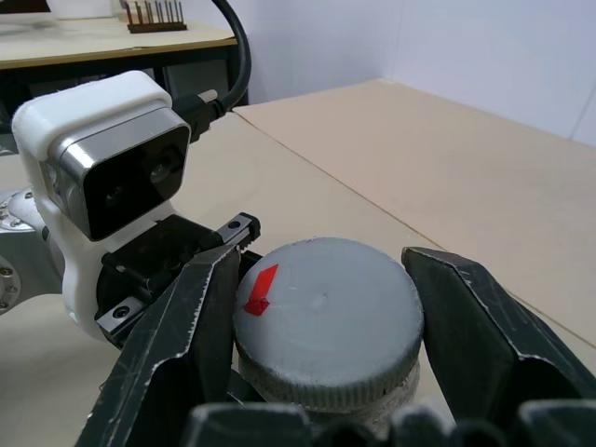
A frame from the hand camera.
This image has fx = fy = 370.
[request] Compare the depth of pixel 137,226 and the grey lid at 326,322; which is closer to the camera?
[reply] grey lid at 326,322
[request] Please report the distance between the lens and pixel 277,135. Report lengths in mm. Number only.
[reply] 563
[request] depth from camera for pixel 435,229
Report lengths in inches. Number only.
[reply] 14.5
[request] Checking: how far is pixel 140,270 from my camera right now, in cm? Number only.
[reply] 14.0
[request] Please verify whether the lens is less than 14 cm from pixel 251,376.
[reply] Yes
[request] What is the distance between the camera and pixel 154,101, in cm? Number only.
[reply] 12.1
